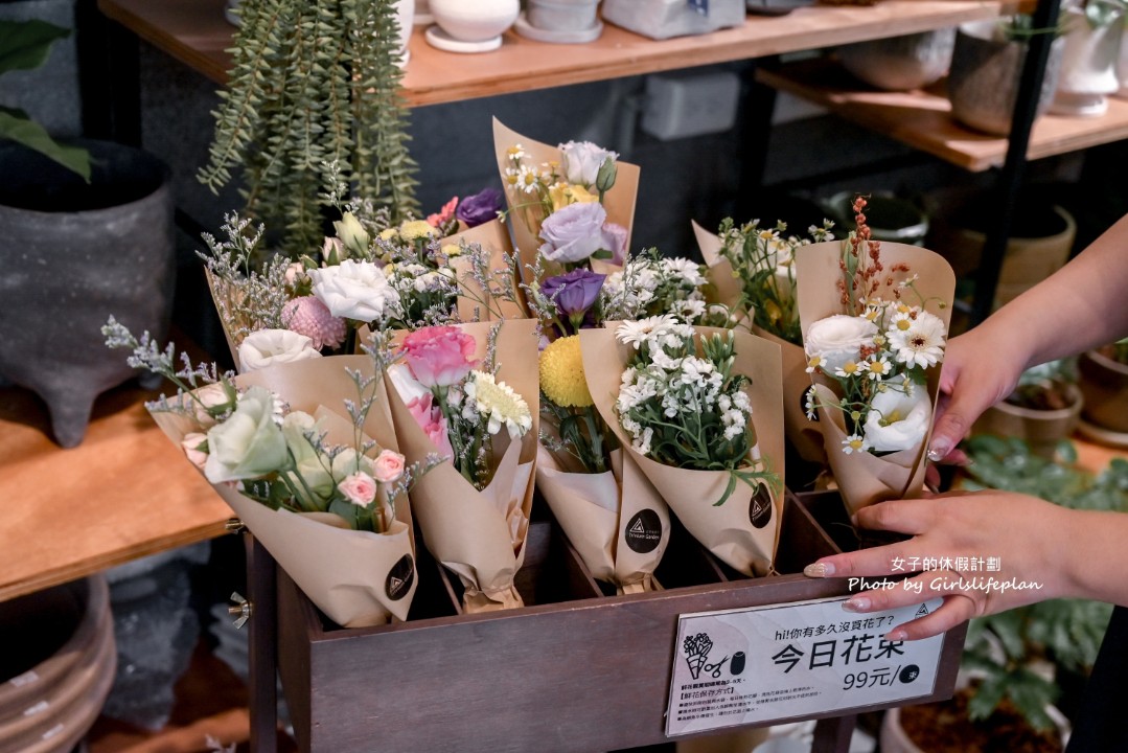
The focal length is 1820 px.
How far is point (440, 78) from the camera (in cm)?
177.1
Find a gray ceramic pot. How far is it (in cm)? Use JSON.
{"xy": [993, 78], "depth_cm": 226.5}
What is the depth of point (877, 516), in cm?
132.0
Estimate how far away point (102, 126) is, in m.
1.979
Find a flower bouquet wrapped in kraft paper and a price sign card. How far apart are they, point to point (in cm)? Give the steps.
Flower bouquet wrapped in kraft paper: pixel (302, 472), depth ≈ 119.9 cm
Price sign card: pixel (791, 663), depth ≈ 131.3 cm
Offset in the image plane ≈ 36.7 cm
Depth offset = 131.3 - 119.9 = 11.4 cm
Distance = √(offset in the image plane² + depth offset²) = √(36.7² + 11.4²) = 38.4 cm
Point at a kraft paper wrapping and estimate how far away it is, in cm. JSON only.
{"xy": [496, 507], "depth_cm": 128.9}
